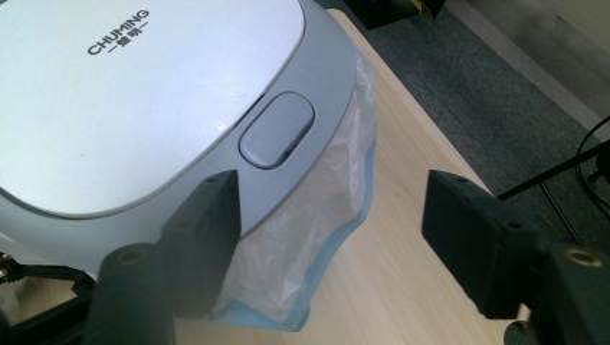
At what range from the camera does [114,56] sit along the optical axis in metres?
0.15

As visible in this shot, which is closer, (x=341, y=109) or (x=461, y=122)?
(x=341, y=109)

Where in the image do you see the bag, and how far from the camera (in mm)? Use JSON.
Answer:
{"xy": [317, 237], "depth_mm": 185}

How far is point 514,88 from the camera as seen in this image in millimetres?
1347

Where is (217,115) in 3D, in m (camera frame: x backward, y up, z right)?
(-0.136, 0.025, -0.037)

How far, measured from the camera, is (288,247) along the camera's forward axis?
158mm

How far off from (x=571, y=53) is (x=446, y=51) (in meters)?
0.60

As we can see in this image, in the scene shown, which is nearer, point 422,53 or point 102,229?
point 102,229

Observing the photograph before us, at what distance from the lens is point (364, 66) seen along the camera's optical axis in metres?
0.18

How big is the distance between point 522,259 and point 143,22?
184 millimetres

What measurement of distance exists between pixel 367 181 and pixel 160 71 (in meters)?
0.14

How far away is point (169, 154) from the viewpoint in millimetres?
127

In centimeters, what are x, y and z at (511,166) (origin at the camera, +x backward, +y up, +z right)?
(-117.9, 2.7, 79.0)

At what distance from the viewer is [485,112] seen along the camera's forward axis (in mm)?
1283

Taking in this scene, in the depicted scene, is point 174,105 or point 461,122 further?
point 461,122

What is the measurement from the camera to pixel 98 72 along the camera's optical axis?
0.467ft

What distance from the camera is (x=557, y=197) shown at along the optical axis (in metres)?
1.14
